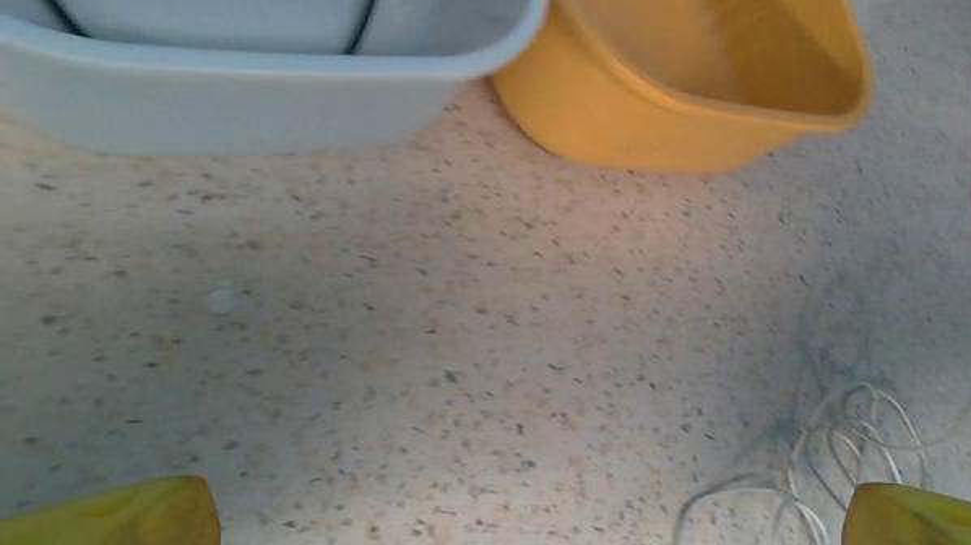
The left/right displacement of the orange bin near (699,42) relative to the tool tip is 8.4 centimetres right.
Compared with the fingertips, the white tray near (215,62) sits off to the side by 6.7 centimetres left.
Viewed through the wrist-mounted camera, the white tray near (215,62) is displaced vertically from the gripper's boresight by 5.4 centimetres up.
Viewed through the wrist-mounted camera, the orange bin near (699,42) is displaced vertically from the gripper's boresight by 3.7 centimetres up.
For the fingertips to be even with the white tray near (215,62), the arm must advance 7.1 centimetres.
